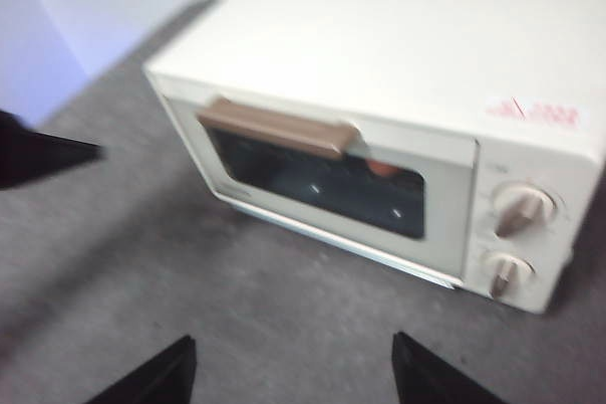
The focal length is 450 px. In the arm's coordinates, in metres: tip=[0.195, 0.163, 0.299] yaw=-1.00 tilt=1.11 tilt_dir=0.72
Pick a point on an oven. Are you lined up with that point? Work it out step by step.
Oven: pixel (365, 60)
Spot straight below the gripper: below the image
Offset right in the image ≈ 0.035 m
Offset up in the image ≈ 0.250 m
Image right, in the arm's axes = (cos(yaw), sin(yaw)) = (cos(-1.00), sin(-1.00)) = (0.540, -0.841)
Image up, in the arm's axes = (-sin(yaw), cos(yaw)) = (0.841, 0.540)
Move = offset right · image right + offset up · image up = 0.035 · (0.540, -0.841) + 0.250 · (0.841, 0.540) = (0.229, 0.106) m
Goal = tip + move = (0.195, 0.163) + (0.229, 0.106) = (0.424, 0.269) m
Distance to move = √(0.229² + 0.106²) = 0.252 m
Lined up (within 0.02 m)? 0.252 ≥ 0.02, so no
